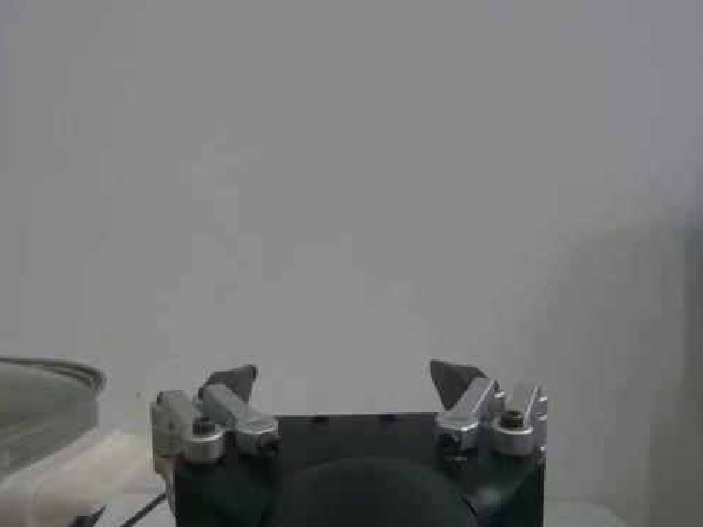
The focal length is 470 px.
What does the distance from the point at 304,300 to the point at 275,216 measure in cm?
12.0

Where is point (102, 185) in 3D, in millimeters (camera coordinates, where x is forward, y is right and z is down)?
(630, -340, -106)

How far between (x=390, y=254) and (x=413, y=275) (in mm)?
43

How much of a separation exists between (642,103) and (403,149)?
0.34 metres

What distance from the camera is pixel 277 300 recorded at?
2.096ft

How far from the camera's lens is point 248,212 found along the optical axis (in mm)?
641

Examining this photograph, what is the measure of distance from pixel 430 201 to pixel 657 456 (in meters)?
0.47

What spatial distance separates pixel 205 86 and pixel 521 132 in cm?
44.3

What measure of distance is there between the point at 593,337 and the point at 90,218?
70.7 centimetres

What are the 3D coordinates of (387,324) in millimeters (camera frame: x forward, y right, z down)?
(646, 48, 83)

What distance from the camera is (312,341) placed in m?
0.64

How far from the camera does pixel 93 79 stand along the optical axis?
634 mm

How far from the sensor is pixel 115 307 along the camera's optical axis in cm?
62.4

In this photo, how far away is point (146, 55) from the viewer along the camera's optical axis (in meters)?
0.64

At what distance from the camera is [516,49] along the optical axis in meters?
0.67

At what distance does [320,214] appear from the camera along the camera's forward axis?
64.8 cm

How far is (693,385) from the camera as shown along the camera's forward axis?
0.66 m

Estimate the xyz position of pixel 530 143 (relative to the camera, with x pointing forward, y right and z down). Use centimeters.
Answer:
(66.7, 24.8, -16.6)
